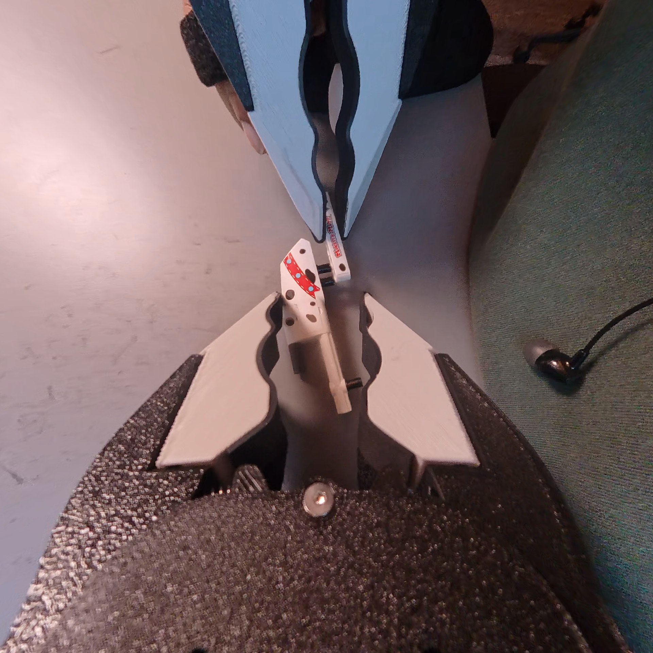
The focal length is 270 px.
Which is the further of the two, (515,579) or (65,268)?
(65,268)

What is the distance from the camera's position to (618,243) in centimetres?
10.7

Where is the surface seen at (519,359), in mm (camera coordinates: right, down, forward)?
(98, 17, 139)

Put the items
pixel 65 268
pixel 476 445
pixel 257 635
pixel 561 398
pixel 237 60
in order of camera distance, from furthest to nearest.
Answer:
pixel 65 268 → pixel 561 398 → pixel 237 60 → pixel 476 445 → pixel 257 635

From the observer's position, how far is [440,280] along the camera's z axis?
17.0 centimetres

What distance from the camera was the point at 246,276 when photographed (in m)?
0.159

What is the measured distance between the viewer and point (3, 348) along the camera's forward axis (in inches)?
5.44

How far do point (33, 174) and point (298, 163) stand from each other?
16.5 centimetres

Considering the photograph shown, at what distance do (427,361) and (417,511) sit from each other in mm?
50

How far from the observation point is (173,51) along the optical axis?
0.190m

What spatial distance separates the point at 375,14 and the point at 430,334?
0.140 m

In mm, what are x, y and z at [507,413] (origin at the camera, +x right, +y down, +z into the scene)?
(95, 46, 144)

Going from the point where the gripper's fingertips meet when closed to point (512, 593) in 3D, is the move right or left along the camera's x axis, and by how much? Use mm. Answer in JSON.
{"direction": "right", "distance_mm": 28}

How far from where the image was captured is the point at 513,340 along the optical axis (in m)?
0.142

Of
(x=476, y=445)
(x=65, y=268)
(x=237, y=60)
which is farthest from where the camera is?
(x=65, y=268)

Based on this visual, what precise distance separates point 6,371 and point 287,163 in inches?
6.72

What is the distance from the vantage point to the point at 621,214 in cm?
10.7

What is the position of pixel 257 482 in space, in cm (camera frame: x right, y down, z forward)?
(-1.4, 3.3, 5.8)

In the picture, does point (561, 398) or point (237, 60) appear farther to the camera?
point (561, 398)

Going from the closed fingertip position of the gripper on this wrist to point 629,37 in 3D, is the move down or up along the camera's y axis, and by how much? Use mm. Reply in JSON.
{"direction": "up", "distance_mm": 100}

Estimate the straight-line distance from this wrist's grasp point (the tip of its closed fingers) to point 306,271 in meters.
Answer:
0.019

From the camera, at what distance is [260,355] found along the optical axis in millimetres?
94

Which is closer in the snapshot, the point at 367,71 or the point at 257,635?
the point at 257,635

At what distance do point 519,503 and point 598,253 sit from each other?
0.113m

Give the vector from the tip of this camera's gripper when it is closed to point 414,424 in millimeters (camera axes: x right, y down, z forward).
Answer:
(23, 40, -82)

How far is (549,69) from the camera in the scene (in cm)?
17.0

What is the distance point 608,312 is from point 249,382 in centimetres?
13.9
